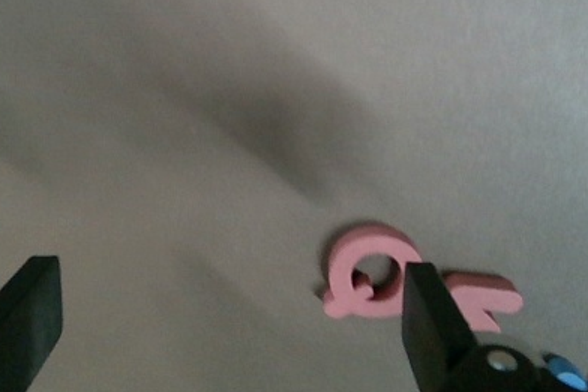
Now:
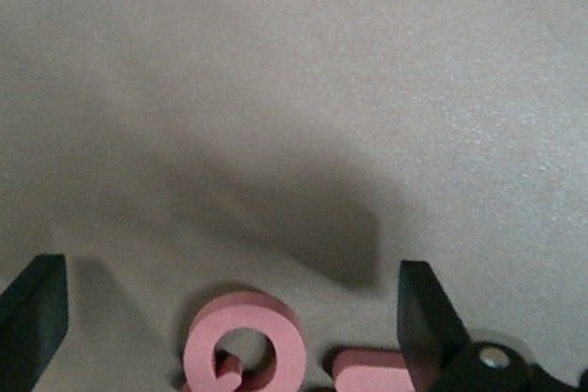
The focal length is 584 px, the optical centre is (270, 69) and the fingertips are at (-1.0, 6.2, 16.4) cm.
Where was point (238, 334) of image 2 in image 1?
[371, 257]
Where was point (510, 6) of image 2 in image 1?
out of view
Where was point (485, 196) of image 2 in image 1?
[578, 160]
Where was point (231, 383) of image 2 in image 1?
[365, 294]
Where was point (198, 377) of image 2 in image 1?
[340, 288]
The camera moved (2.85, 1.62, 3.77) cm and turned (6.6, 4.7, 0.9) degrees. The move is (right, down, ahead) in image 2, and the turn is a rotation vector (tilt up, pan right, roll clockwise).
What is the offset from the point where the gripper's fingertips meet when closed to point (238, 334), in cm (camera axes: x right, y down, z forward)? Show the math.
Same point in image 1: (371, 257)
Lens distortion: small
With the camera's turn undone = (371, 257) rotated by (-6.6, -4.7, -0.9) degrees = (329, 331)
Parallax in x = 329 - 238 = 91 px
Pixels from centre = 329 - 270 = 59 px
Depth = (focal length * move right - pixels from centre * move ahead) / parallax = (584 * 2.85 - 59 * 3.77) / 91 = (1664.4 - 222.43) / 91 = 1441.97 / 91 = 15.8 cm
Right of the camera = (x - centre x) * depth / focal length = (238 - 270) * 15.8 / 584 = -0.9 cm
Down from the camera = (y - centre y) * depth / focal length = (334 - 69) * 15.8 / 584 = 7.2 cm
From the fingertips = (right, down, depth) - fingertips = (-0.9, 7.2, 15.8) - (-1.0, 6.2, 16.4) = (0.1, 1.0, -0.6) cm
Between the fingers? yes
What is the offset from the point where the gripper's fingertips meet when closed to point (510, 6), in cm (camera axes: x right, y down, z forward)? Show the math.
Same point in image 1: out of view, so can't triangulate
Estimated depth ≈ 14.8 cm
Right of the camera = (x - centre x) * depth / focal length = (510 - 270) * 14.8 / 584 = 6.1 cm
Down from the camera = (y - centre y) * depth / focal length = (6 - 69) * 14.8 / 584 = -1.6 cm
From the fingertips = (right, down, depth) - fingertips = (6.1, -1.6, 14.8) - (-1.0, 6.2, 16.4) = (7.1, -7.8, -1.6) cm
Between the fingers? no
